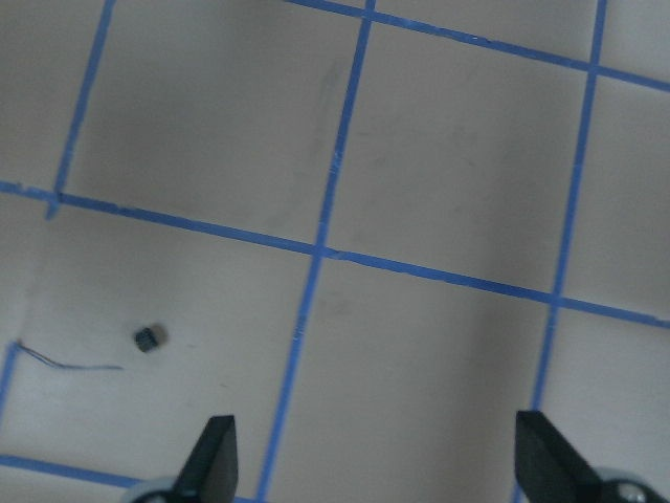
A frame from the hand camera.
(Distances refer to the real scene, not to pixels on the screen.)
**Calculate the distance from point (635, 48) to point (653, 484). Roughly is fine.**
Best guess: 0.44 m.

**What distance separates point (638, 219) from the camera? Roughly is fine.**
0.49 m from the camera.

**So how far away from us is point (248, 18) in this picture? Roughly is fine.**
It's roughly 0.47 m from the lens.

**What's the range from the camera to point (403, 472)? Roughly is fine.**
Maybe 0.46 m.

